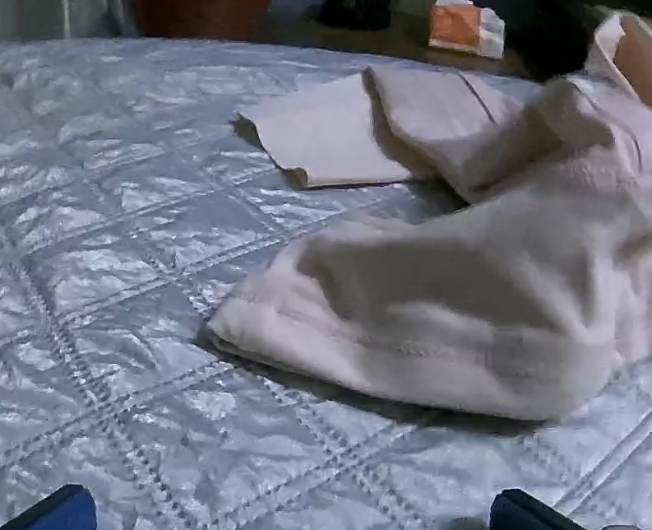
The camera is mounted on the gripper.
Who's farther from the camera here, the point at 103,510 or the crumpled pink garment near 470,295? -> The crumpled pink garment near 470,295.
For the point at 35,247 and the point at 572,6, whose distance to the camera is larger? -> The point at 572,6.
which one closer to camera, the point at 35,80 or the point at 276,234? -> The point at 276,234.
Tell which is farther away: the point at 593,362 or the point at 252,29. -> The point at 252,29.
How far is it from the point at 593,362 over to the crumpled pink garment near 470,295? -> 4.4 cm.
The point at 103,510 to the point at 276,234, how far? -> 13.9 cm.
